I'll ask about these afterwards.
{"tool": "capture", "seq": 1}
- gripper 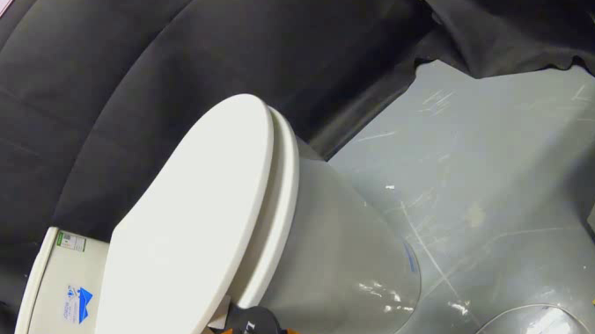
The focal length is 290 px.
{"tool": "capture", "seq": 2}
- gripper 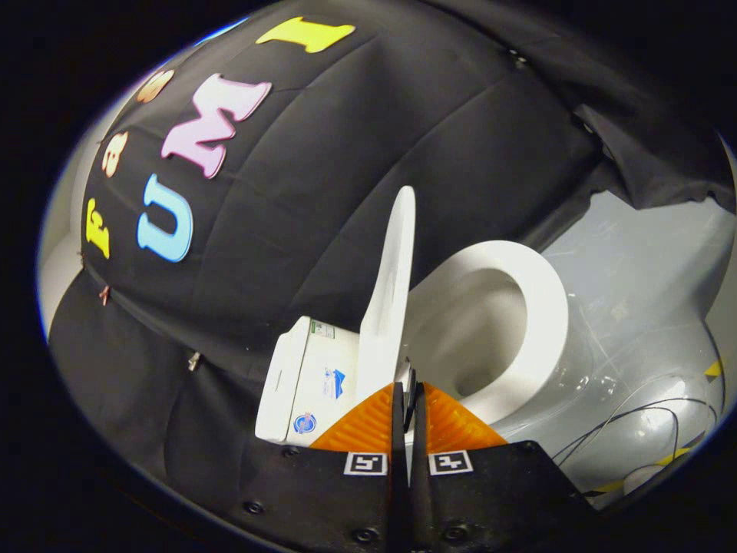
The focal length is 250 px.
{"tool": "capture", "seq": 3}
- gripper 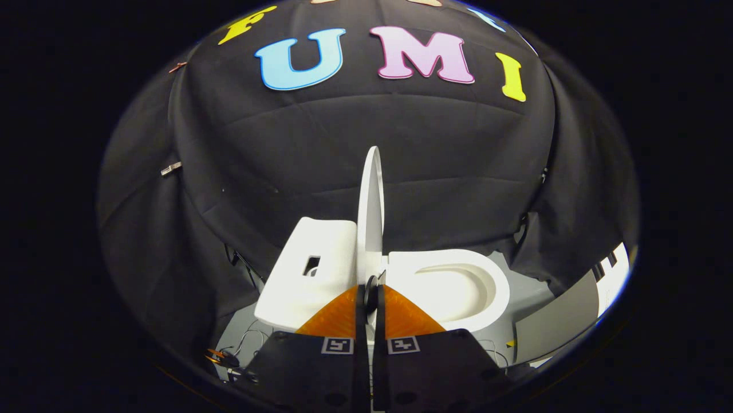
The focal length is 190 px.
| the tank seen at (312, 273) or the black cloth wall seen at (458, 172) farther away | The black cloth wall. |
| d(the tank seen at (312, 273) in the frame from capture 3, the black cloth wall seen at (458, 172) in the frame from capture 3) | 27 in. |
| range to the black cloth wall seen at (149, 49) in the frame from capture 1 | 21 in. |
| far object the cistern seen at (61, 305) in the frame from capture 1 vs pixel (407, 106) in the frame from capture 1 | Pixel (407, 106) in the frame from capture 1. |
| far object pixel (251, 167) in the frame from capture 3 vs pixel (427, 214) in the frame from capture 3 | Pixel (427, 214) in the frame from capture 3. |
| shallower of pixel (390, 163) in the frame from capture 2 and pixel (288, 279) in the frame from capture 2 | Pixel (390, 163) in the frame from capture 2. |
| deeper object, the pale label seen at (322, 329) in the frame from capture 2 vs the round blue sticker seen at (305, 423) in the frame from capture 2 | The pale label. |
